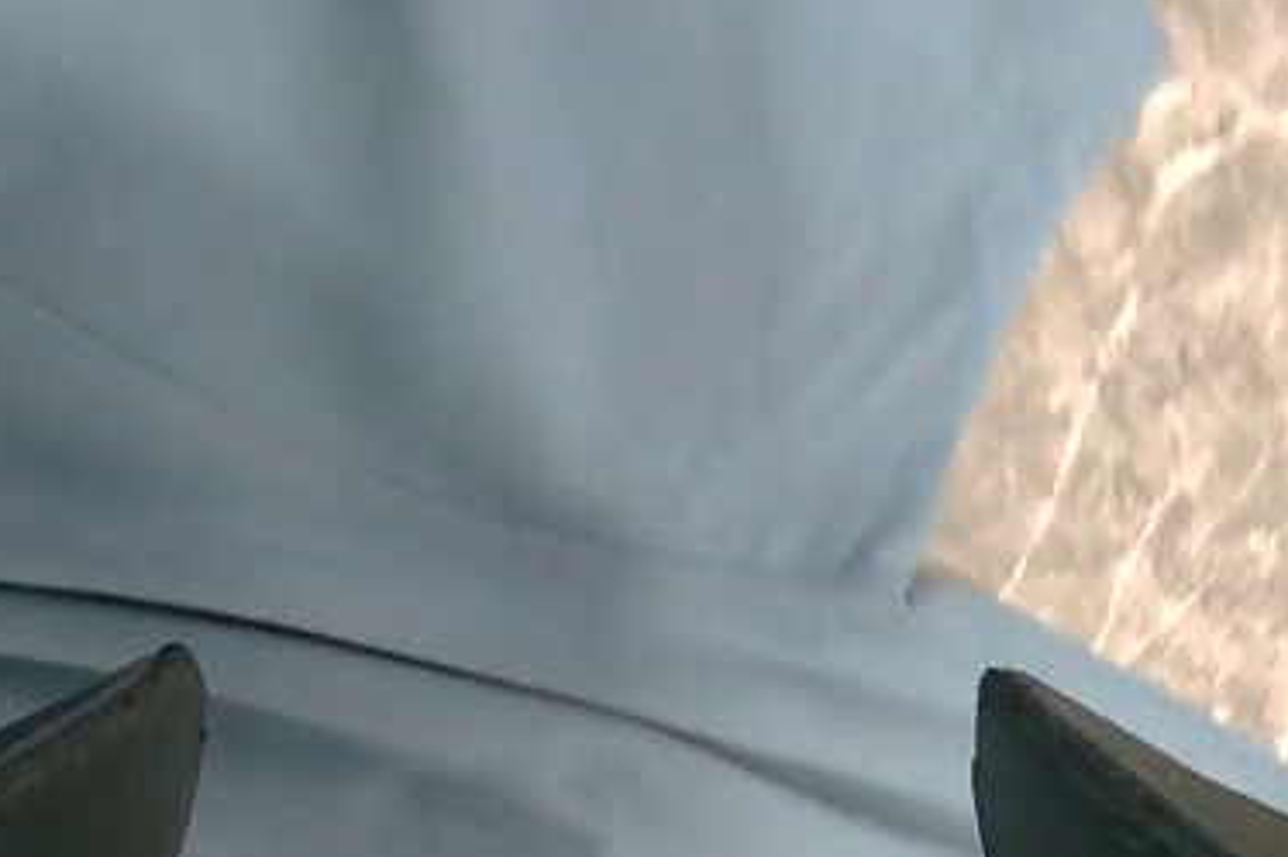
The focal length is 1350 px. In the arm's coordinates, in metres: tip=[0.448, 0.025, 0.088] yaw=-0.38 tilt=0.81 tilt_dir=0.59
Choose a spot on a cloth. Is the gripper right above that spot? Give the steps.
Cloth: pixel (390, 204)
Where the gripper would land: (355, 542)
Gap right in the picture ≈ 0.007 m
Gap up in the picture ≈ 0.052 m
Picture right, in the arm's axes = (cos(yaw), sin(yaw)) = (cos(-0.38), sin(-0.38)) = (0.929, -0.371)
Picture up, in the arm's axes = (-sin(yaw), cos(yaw)) = (0.371, 0.929)
Move = gap right · picture right + gap up · picture up = 0.007 · (0.929, -0.371) + 0.052 · (0.371, 0.929) = (0.026, 0.046) m
Goal = tip + move = (0.448, 0.025) + (0.026, 0.046) = (0.474, 0.071) m
Length of the move = √(0.026² + 0.046²) = 0.053 m
Lined up (within 0.02 m)? 0.053 ≥ 0.02, so no
